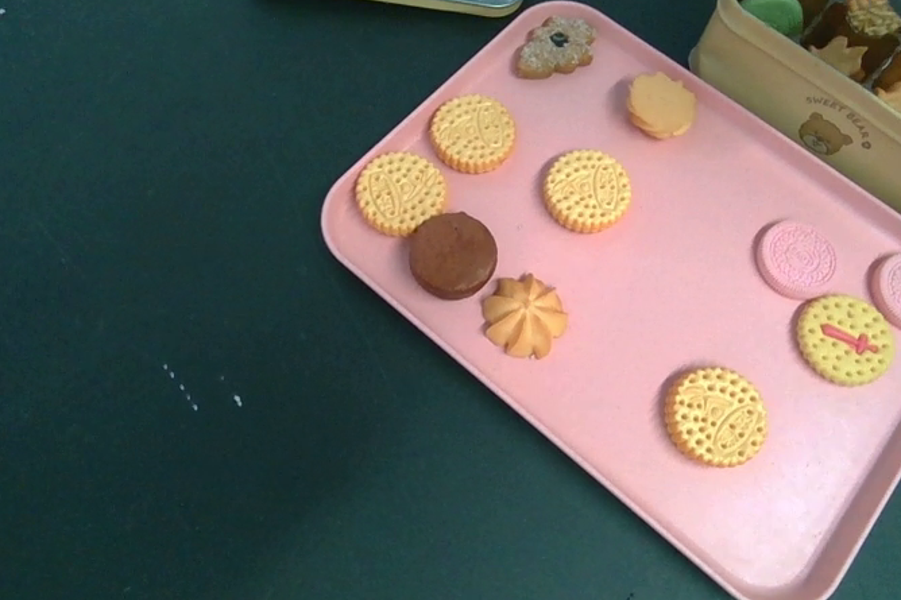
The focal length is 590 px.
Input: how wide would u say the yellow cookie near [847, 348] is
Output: 4.8 cm.
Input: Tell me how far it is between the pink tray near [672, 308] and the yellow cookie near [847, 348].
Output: 8.9 cm.
